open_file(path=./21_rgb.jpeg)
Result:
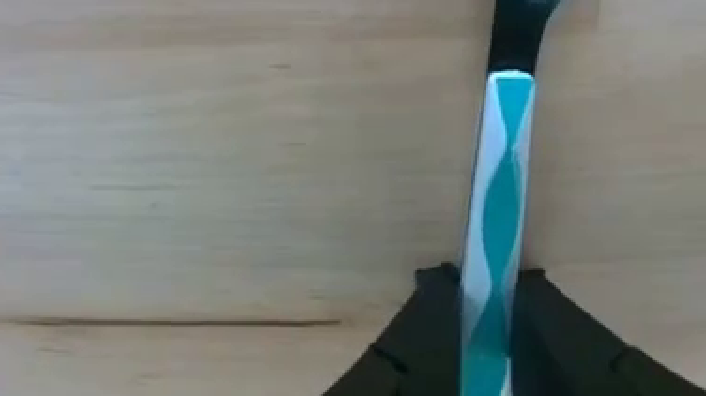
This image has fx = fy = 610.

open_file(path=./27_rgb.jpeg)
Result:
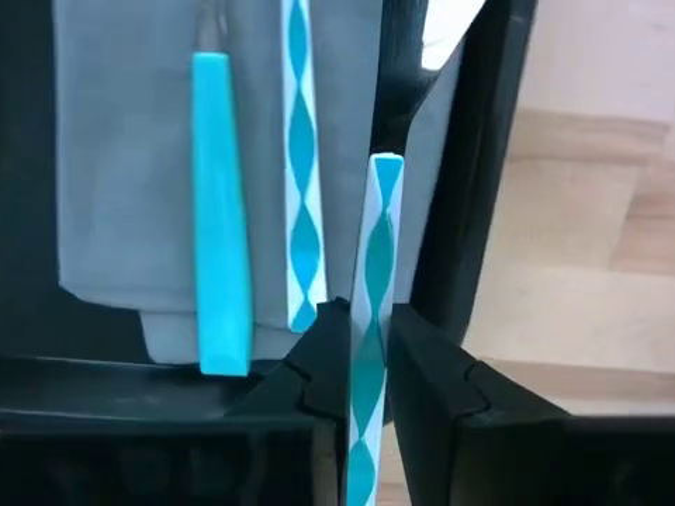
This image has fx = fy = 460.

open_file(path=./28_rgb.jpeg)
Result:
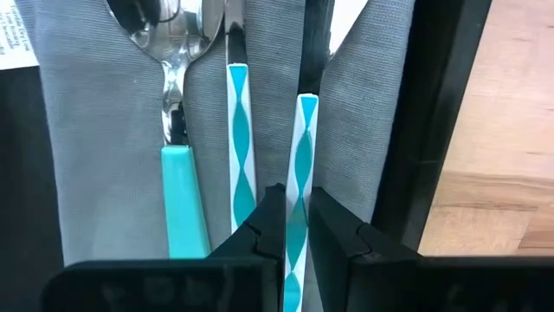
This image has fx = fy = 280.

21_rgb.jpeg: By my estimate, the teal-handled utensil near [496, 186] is 8.9 cm from the camera.
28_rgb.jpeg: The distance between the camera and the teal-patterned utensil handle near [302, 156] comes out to 9.2 cm.
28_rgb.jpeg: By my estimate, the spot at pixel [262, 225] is 7.3 cm from the camera.
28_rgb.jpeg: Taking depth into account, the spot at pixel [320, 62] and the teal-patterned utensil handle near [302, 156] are 3.0 cm apart.
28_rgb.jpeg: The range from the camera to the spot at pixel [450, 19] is 8.0 cm.
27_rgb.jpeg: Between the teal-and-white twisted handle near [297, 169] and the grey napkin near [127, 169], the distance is 5.6 cm.
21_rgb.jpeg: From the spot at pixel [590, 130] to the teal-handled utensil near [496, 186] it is 1.7 cm.
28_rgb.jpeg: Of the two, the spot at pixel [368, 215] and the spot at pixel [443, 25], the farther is the spot at pixel [368, 215].
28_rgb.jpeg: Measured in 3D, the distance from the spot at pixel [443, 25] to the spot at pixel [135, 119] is 10.2 cm.
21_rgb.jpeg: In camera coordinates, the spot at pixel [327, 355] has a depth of 11.8 cm.
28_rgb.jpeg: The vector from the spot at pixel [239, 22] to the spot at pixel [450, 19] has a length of 6.1 cm.
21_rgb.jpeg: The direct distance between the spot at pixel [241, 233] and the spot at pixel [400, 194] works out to 2.9 cm.
